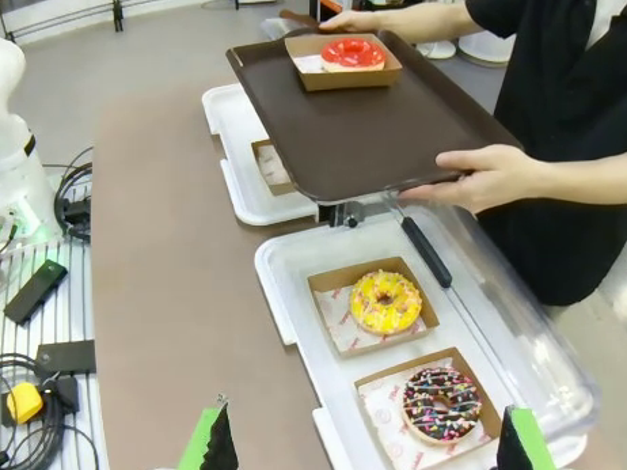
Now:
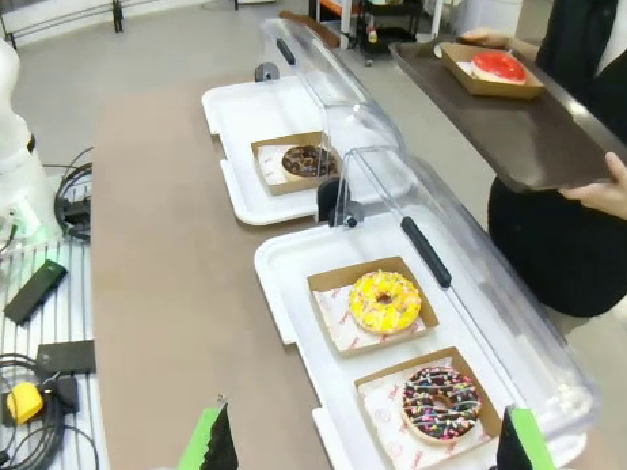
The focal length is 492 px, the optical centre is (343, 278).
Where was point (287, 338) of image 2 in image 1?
[287, 339]
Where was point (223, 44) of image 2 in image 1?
[223, 44]
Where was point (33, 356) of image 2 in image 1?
[33, 356]
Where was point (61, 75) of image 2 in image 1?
[62, 75]
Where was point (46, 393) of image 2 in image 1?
[46, 393]
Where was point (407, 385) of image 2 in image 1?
[408, 385]
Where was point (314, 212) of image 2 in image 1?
[314, 212]
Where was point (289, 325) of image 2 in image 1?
[290, 325]
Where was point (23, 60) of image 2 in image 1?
[24, 59]
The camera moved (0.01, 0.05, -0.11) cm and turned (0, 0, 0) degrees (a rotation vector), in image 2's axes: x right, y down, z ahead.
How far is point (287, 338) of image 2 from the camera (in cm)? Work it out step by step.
Match in image 1: (287, 339)
Lens distortion: small
With the camera's turn undone = (287, 339) rotated by (0, 0, 0) degrees = (287, 339)
Parallax in y = 339 - 338 = 1 px, too small to triangulate
Depth: about 60.8 cm
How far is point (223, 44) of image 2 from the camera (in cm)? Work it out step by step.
Match in image 1: (223, 44)
Lens distortion: too large to triangulate
Depth: about 321.8 cm
